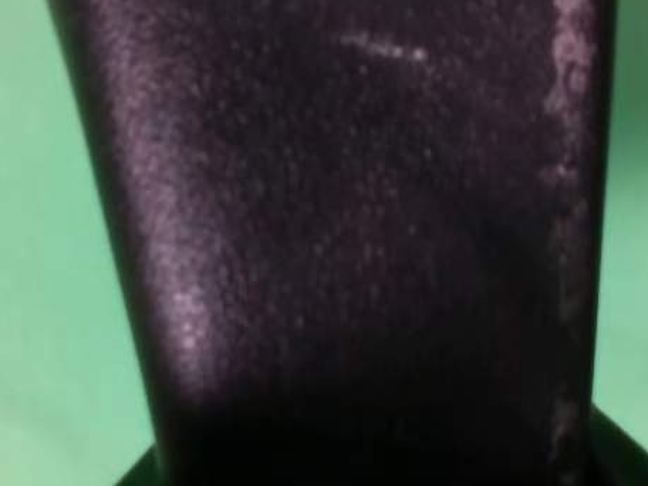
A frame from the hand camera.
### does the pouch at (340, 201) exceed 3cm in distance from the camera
yes

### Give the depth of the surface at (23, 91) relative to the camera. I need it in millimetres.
About 301mm.

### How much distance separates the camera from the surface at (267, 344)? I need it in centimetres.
Close to 8.4cm.

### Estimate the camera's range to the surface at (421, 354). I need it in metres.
That's 0.084m.

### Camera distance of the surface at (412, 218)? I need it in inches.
Around 3.2in.

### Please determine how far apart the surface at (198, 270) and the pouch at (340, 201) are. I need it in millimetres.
About 15mm, straight-line.

